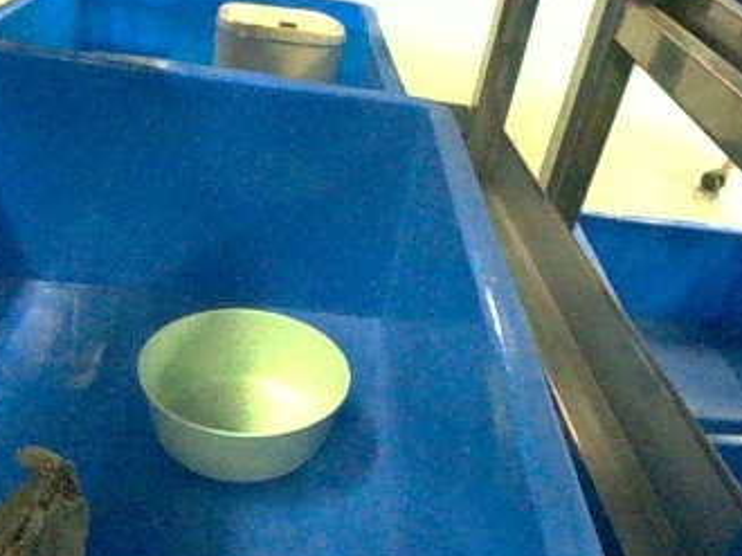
<question>Edge to edge, how wide is the green bowl seen at (243,390) in inches? Roughly is fine. Return JSON.</question>
<answer>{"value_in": 5}</answer>
<question>whats closer to the camera the green bowl seen at (243,390) or the crate seen at (543,482)
Return JSON.</question>
<answer>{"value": "crate"}</answer>
